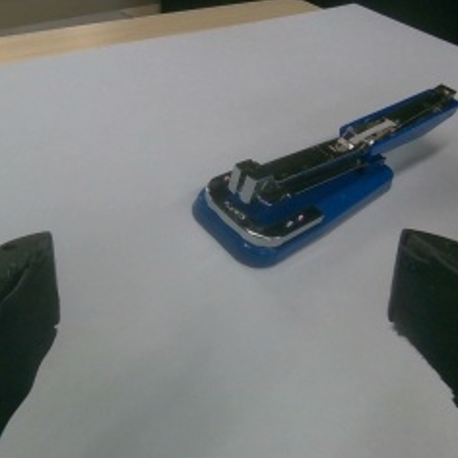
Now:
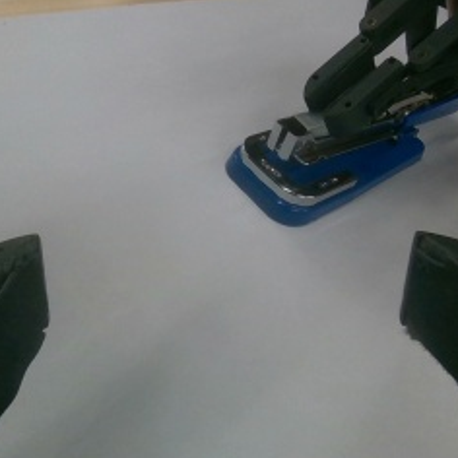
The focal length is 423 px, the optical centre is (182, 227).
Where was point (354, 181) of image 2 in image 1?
[320, 217]
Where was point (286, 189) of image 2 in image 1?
[250, 231]
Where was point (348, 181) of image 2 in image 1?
[314, 218]
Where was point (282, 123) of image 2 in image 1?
[240, 166]
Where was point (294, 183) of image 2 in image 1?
[258, 225]
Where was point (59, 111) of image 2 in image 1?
[24, 164]
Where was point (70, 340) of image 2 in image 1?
[30, 410]
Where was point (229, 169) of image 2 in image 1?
[195, 212]
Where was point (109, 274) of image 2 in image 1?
[72, 334]
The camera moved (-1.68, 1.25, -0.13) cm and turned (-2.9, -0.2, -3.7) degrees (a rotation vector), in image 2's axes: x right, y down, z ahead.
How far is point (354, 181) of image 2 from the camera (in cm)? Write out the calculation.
In image 1: (320, 217)
Lens distortion: small
Without the rotation = (320, 217) rotated by (2.9, 0.2, 3.7) degrees = (323, 205)
Disparity in x = 323 − 354 = -31 px
Pixels from centre = 323 − 182 = 141 px
Depth = (focal length × move right − pixels from centre × move ahead) / disparity = (423 × (-1.68) − 141 × (-0.13)) / (-31) = (-710.64 − (-18.33)) / (-31) = -692.31 / (-31) = 22.3 cm
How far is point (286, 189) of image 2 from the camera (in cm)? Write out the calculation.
In image 1: (250, 231)
Lens distortion: small
Without the rotation = (250, 231) rotated by (2.9, 0.2, 3.7) degrees = (252, 214)
Disparity in x = 252 − 286 = -34 px
Pixels from centre = 252 − 182 = 70 px
Depth = (focal length × move right − pixels from centre × move ahead) / disparity = (423 × (-1.68) − 70 × (-0.13)) / (-34) = (-710.64 − (-9.1)) / (-34) = -701.54 / (-34) = 20.6 cm
